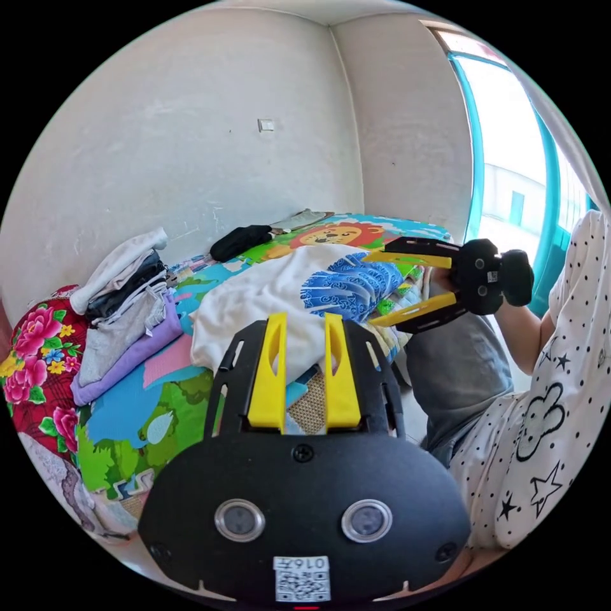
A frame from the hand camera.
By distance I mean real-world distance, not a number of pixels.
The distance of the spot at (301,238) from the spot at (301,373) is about 81.6 centimeters.
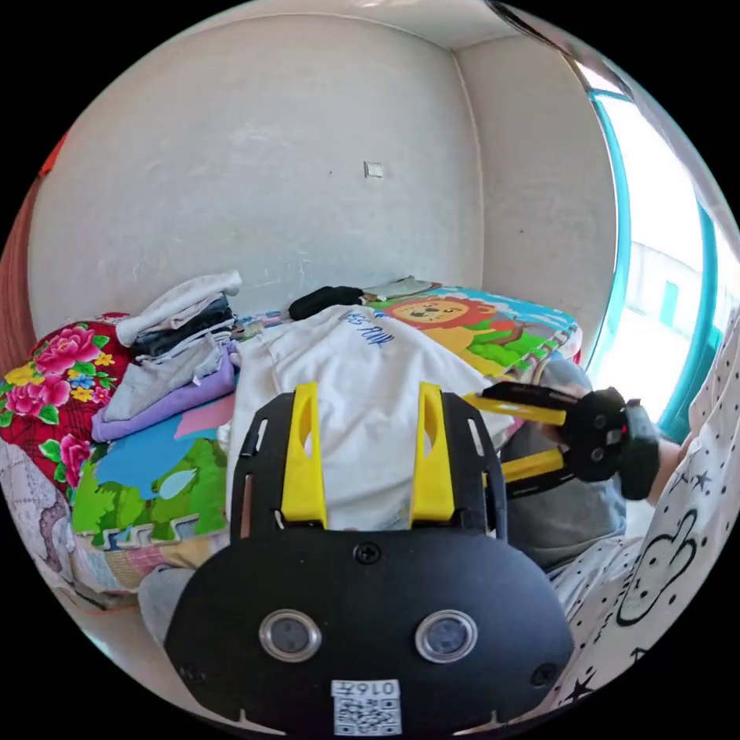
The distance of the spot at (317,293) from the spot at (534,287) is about 194.3 centimeters.
